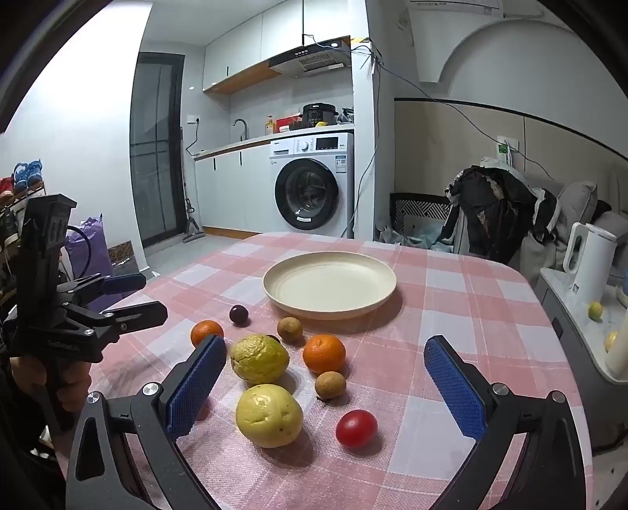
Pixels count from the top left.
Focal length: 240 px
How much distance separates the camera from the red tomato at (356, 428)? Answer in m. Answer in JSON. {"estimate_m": 0.137}
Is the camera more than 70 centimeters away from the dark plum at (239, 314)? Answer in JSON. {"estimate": false}
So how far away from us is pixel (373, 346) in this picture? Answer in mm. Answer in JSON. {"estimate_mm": 252}
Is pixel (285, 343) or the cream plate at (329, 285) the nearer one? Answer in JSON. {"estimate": "pixel (285, 343)"}
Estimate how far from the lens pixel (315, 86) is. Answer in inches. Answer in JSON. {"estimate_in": 80.4}
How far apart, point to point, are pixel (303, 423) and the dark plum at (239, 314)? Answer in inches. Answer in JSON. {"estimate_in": 6.6}
